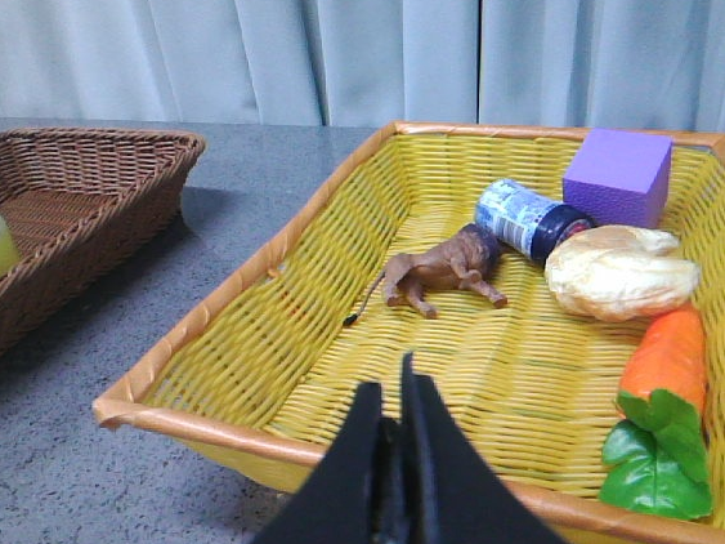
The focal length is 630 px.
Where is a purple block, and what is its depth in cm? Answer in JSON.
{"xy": [618, 177], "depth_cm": 44.5}
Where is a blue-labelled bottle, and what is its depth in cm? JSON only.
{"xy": [527, 218], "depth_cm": 44.8}
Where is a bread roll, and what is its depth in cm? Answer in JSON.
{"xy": [621, 272], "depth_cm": 36.3}
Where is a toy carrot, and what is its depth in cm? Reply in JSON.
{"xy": [662, 405], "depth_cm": 25.7}
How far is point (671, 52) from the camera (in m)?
0.673
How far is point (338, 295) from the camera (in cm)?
43.4
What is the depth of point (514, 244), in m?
0.461
